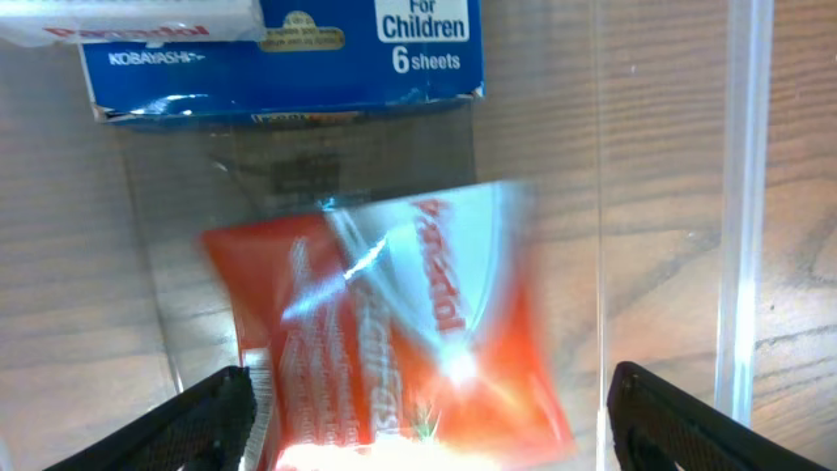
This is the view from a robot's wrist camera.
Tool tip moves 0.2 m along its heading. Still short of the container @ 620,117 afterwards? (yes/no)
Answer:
no
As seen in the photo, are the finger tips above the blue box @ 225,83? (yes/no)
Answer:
No.
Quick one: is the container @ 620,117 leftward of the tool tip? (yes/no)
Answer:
no
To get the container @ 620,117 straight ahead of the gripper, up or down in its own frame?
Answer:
It's up.
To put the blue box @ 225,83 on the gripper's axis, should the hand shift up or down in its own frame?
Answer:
It's up.
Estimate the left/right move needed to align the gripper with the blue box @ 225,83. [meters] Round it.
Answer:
Should be 0.05 m left.
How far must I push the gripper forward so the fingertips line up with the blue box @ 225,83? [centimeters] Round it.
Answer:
About 4 cm along the axis.
